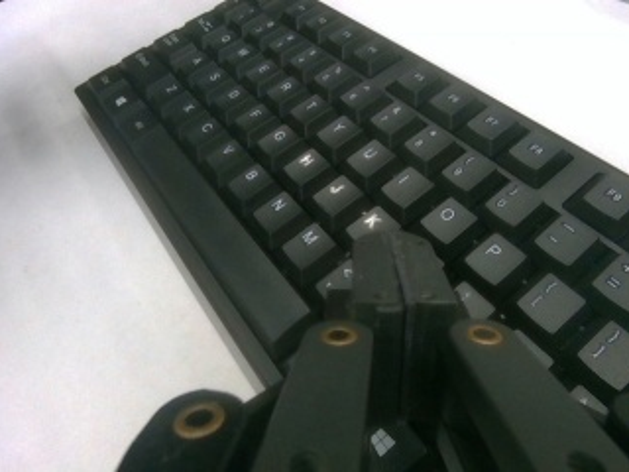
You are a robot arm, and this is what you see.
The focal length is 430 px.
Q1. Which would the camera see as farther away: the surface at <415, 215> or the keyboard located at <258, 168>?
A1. The keyboard located at <258, 168>

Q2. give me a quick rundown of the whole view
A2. A black keyboard with light lettering lies diagonally across a plain white surface. A dark gripper with brass-coloured rings at its joints reaches in from the bottom, with its closed tips over the keys. Nothing else stands out on the surface.

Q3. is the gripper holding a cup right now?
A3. No, there's no cup in the gripper.

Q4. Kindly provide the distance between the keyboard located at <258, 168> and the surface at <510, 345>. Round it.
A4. 0.12 m

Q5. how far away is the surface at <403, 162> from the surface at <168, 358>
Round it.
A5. 0.11 m

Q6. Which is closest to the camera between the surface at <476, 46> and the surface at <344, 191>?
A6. The surface at <344, 191>

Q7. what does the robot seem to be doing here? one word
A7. Typing

